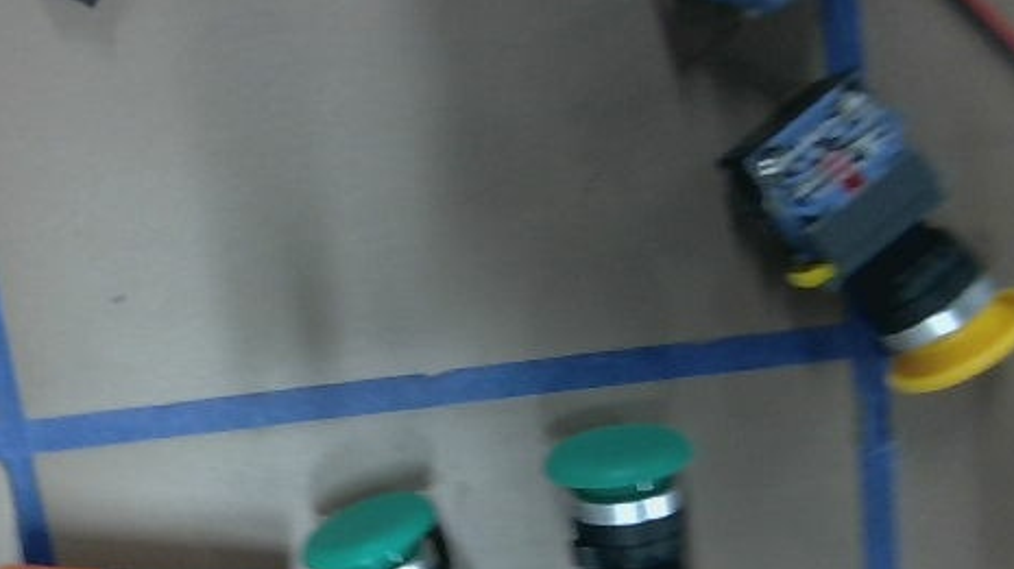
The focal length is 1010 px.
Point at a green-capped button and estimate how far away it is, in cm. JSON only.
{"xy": [376, 533], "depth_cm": 26.3}
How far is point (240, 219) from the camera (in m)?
0.278
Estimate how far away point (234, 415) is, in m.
0.288
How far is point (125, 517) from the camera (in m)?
0.295
